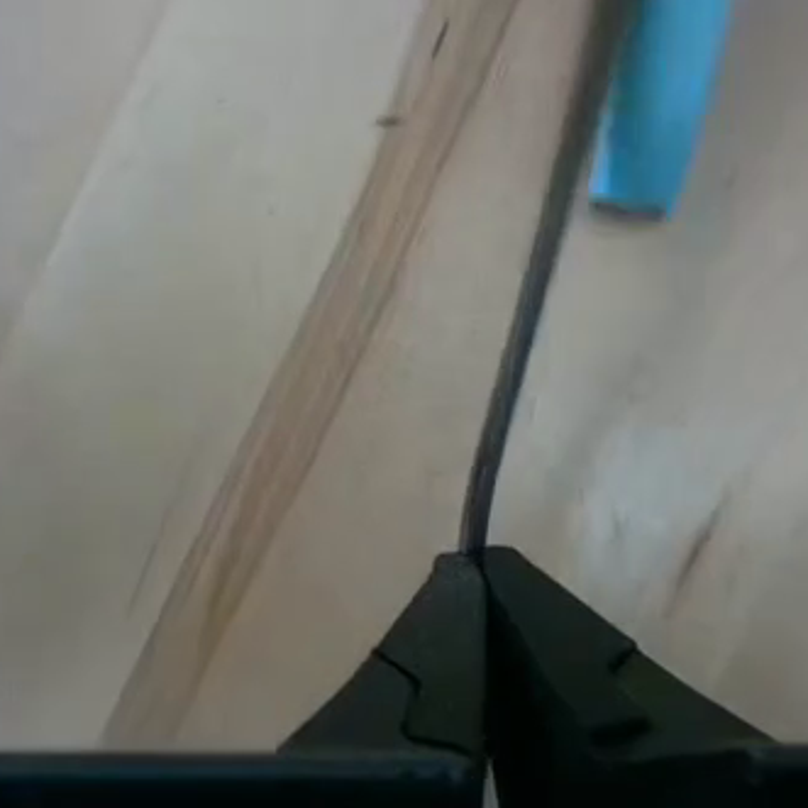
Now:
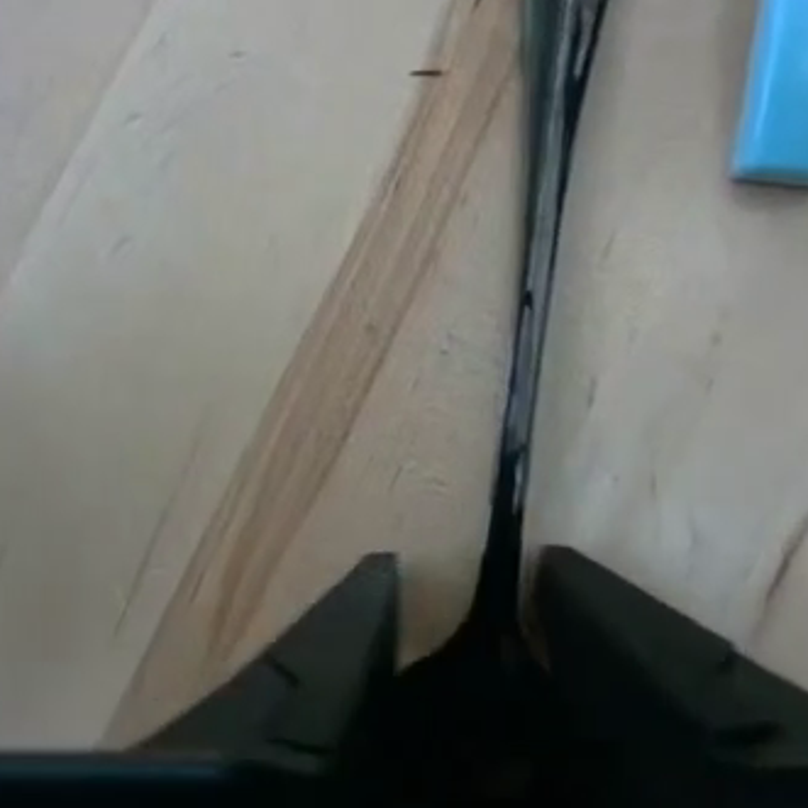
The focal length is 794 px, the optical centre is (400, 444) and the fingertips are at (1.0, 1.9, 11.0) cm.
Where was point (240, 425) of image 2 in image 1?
[230, 433]
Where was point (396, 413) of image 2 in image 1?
[364, 423]
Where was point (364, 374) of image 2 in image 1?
[336, 389]
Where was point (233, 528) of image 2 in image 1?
[225, 525]
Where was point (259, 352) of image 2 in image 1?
[244, 369]
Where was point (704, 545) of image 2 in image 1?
[625, 536]
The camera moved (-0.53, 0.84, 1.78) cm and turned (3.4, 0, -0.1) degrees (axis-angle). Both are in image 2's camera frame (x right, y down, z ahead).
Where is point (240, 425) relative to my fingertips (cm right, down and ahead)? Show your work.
In image 1: (230, 433)
Lens distortion: small
Without the rotation = (230, 433) rotated by (-3.4, 0, 0.1) degrees = (230, 480)
Disparity in y = 480 - 425 = 55 px
Pixels from centre = 480 - 444 = 36 px
Depth = (focal length * move down - pixels from centre * move ahead) / disparity = (794 * 0.84 - 36 * 1.78) / 55 = (666.96 - 64.08) / 55 = 602.88 / 55 = 11.0 cm
Right of the camera = (x - centre x) * depth / focal length = (240 - 400) * 11.0 / 794 = -2.2 cm
Down from the camera = (y - centre y) * depth / focal length = (425 - 444) * 11.0 / 794 = -0.3 cm
From the fingertips = (right, down, depth) - fingertips = (-2.2, -0.3, 11.0) - (1.0, 1.9, 11.0) = (-3.2, -2.2, 0.0) cm
Between the fingers? no
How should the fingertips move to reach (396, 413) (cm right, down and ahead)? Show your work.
In image 1: (364, 423)
Lens distortion: small
Without the rotation = (364, 423) rotated by (-3.4, 0, 0.1) degrees = (364, 470)
Disparity in y = 470 - 413 = 57 px
Pixels from centre = 470 - 444 = 26 px
Depth = (focal length * move down - pixels from centre * move ahead) / disparity = (794 * 0.84 - 26 * 1.78) / 57 = (666.96 - 46.28) / 57 = 620.68 / 57 = 10.9 cm
Right of the camera = (x - centre x) * depth / focal length = (396 - 400) * 10.9 / 794 = -0.1 cm
Down from the camera = (y - centre y) * depth / focal length = (413 - 444) * 10.9 / 794 = -0.4 cm
From the fingertips = (right, down, depth) - fingertips = (-0.1, -0.4, 10.9) - (1.0, 1.9, 11.0) = (-1.1, -2.3, -0.1) cm
Between the fingers? no
